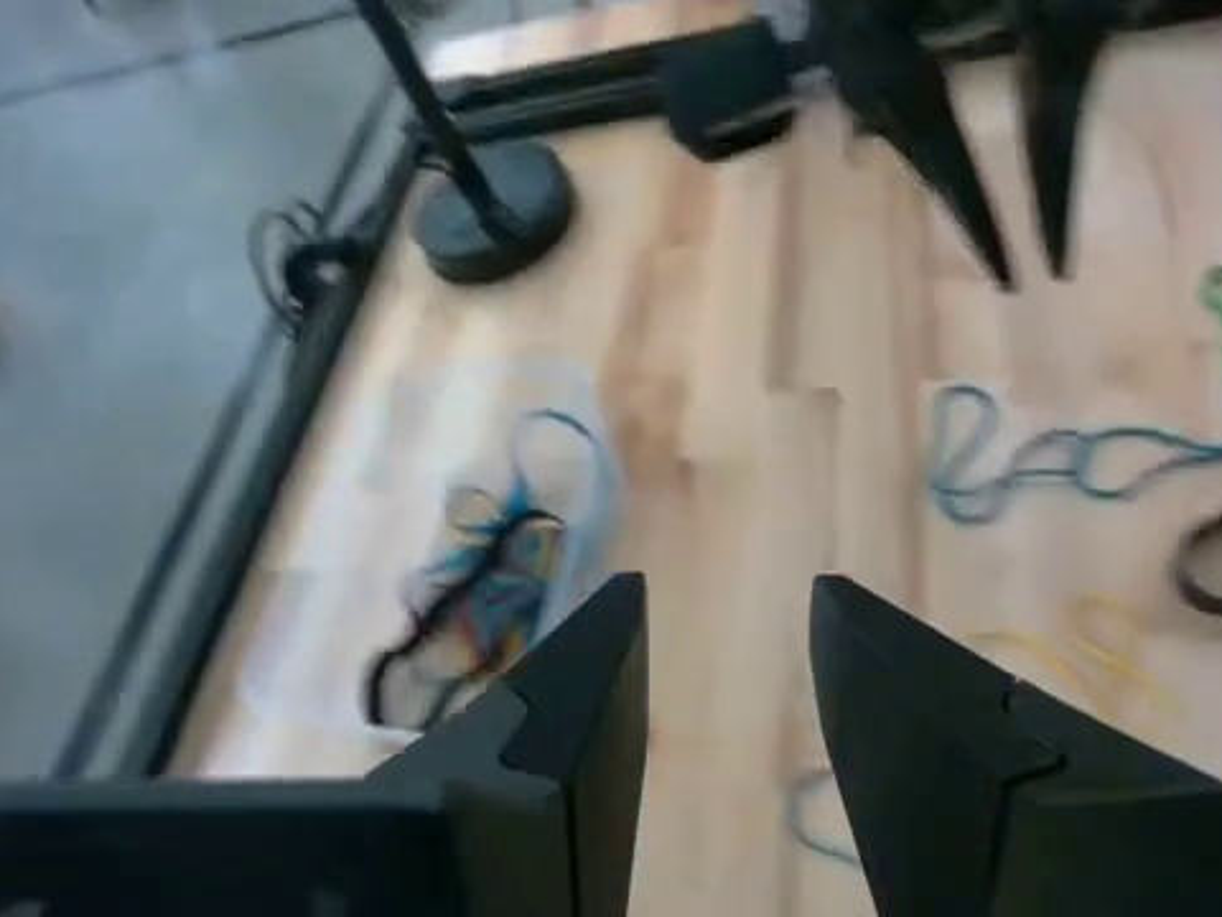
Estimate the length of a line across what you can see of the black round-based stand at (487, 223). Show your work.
Real size ≈ 12.4 cm
Edges: (438, 273), (555, 156)
Apparent size = √((555 - 438)² + (273 - 156)²) = 165 px
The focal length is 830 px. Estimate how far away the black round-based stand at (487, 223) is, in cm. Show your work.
Distance from the camera = focal length × real size / apparent size = 830 × 12.4 / 165 = 62.4 cm
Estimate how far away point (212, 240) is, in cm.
244.4
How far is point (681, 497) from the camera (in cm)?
45.4
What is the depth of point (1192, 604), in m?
0.349
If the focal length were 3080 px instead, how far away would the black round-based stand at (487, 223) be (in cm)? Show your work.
Distance from the camera = focal length × real size / apparent size = 3080 × 12.4 / 165 = 231.5 cm
